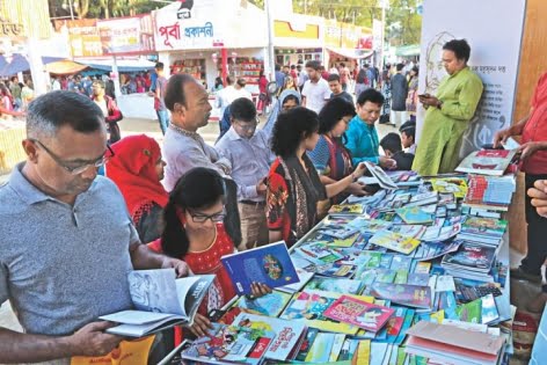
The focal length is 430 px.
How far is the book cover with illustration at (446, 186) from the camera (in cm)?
285.3
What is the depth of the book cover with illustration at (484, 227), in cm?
216.8
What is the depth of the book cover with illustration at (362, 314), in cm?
146.5
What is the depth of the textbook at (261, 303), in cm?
157.6
